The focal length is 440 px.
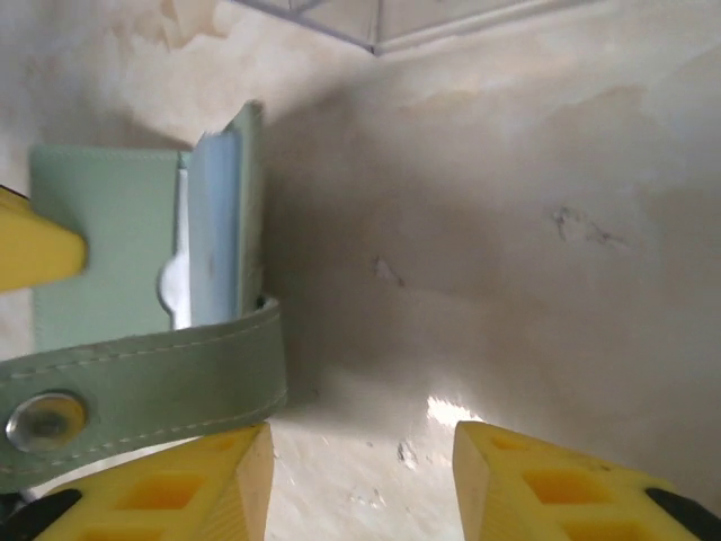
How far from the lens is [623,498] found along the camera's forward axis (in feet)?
0.20

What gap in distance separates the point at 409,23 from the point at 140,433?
11.8cm

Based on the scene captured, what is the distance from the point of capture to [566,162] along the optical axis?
10.0 cm

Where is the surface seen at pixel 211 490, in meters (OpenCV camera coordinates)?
(-0.022, 0.031, 0.064)

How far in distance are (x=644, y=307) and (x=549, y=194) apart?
0.03 meters

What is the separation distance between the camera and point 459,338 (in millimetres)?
117

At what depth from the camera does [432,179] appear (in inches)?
4.66

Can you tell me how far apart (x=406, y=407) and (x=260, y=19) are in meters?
0.14

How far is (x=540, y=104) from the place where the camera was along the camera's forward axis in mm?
102

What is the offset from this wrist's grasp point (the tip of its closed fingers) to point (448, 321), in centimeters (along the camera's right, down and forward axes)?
(2.3, -2.3, 2.5)

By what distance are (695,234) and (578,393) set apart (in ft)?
0.14

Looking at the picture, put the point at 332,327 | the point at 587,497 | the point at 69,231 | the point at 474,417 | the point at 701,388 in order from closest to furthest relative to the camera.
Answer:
the point at 587,497 < the point at 701,388 < the point at 474,417 < the point at 332,327 < the point at 69,231

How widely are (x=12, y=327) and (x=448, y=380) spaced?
0.30m

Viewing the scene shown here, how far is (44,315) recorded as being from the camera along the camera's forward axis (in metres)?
0.18

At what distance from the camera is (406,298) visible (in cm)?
12.5

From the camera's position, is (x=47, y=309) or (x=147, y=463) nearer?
(x=147, y=463)

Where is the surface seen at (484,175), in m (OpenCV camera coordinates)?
(0.031, -0.025, 0.110)

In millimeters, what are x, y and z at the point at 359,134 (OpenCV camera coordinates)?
(0, -41, 130)

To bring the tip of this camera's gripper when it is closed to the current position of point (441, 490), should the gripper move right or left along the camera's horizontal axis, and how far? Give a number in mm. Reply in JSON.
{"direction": "right", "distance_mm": 22}

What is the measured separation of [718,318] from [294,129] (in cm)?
12.2

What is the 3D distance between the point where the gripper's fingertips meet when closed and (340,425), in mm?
50

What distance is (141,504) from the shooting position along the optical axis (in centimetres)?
6.8

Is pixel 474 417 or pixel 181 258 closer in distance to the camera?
pixel 474 417

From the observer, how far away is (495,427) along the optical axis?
0.279 ft

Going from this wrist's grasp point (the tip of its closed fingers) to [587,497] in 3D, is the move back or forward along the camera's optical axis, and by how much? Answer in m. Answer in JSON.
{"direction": "back", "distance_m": 0.026}

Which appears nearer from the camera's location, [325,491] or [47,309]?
[325,491]

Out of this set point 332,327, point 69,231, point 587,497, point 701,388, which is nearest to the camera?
point 587,497
